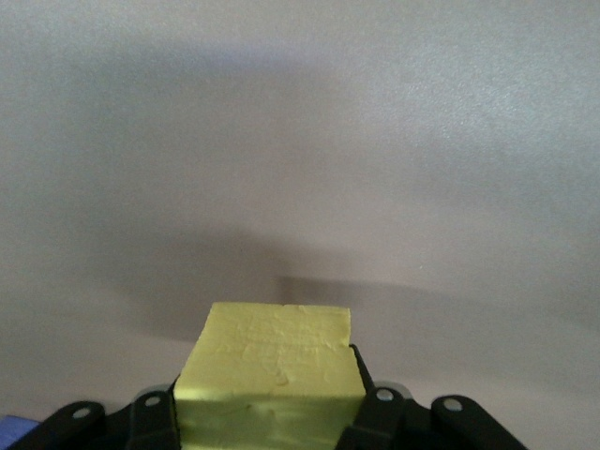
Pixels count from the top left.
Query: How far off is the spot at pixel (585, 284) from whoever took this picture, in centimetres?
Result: 20.1
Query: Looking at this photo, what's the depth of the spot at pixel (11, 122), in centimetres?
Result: 18.5
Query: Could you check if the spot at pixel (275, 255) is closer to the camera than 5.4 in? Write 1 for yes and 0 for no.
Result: 0
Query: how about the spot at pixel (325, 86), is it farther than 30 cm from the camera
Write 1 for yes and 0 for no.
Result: 0
